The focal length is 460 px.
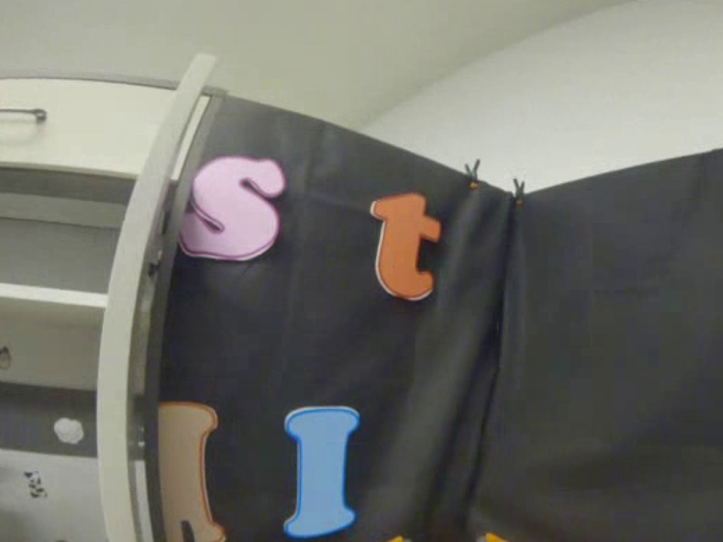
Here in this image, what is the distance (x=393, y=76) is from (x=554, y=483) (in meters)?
2.404

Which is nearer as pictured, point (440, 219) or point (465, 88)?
point (440, 219)

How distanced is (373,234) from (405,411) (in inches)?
17.31

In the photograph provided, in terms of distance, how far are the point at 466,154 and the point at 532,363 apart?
1.184 meters

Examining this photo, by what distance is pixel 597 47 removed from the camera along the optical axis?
1.437 meters

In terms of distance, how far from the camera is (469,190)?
122.9 cm

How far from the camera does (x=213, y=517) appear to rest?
649mm

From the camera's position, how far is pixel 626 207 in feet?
3.050

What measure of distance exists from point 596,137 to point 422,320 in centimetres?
92.7

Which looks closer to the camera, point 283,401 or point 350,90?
point 283,401

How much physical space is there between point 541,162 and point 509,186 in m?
0.183

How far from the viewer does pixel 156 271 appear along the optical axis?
45.2 cm

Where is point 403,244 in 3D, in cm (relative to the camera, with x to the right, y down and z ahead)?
(9.3, -6.9, 101.8)

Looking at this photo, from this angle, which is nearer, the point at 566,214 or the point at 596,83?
the point at 566,214

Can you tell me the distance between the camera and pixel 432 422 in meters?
0.895

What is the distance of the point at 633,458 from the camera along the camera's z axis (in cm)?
65.5

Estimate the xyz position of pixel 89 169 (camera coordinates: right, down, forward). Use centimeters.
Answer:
(-31.9, -14.8, 44.5)

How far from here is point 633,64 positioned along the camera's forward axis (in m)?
1.251

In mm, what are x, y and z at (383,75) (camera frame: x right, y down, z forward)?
(74, -1282, 2362)

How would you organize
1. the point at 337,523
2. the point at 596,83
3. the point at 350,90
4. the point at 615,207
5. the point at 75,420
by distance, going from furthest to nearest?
the point at 350,90 > the point at 596,83 > the point at 615,207 > the point at 337,523 > the point at 75,420

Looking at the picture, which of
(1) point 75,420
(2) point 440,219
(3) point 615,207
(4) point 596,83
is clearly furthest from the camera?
(4) point 596,83

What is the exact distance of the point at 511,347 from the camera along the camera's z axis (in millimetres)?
1044

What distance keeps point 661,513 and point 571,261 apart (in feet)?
2.250
